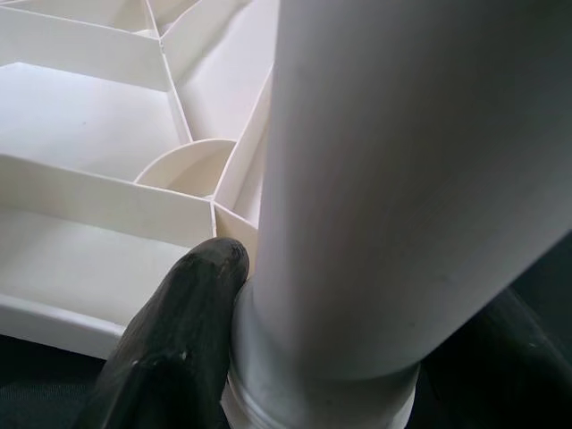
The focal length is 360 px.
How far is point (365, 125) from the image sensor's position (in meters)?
0.043

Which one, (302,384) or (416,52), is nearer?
(416,52)

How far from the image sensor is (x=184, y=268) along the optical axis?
6.9cm

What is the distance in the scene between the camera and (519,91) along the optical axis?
0.038 metres

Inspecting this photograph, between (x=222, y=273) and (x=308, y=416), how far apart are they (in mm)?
30

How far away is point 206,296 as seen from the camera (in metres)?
0.063

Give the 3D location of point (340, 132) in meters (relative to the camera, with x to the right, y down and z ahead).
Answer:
(0.007, -0.010, 0.045)

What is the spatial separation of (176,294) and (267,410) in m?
0.026

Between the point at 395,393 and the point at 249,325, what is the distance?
2.9cm

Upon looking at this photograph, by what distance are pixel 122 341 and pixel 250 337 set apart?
0.021m

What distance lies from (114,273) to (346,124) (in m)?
0.142

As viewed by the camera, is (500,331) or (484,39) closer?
(484,39)

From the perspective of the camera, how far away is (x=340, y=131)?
45 mm

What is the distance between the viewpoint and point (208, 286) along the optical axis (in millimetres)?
65

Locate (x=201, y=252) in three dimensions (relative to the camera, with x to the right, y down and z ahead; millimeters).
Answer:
(-18, 9, 75)

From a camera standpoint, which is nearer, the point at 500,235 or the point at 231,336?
the point at 500,235

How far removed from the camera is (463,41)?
0.037 m

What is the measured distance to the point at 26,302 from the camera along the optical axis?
0.113 meters

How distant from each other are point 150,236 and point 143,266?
0.015 m

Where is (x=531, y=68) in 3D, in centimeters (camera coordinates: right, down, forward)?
(2.5, -1.5, 3.7)

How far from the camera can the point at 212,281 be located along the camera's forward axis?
6.7 cm
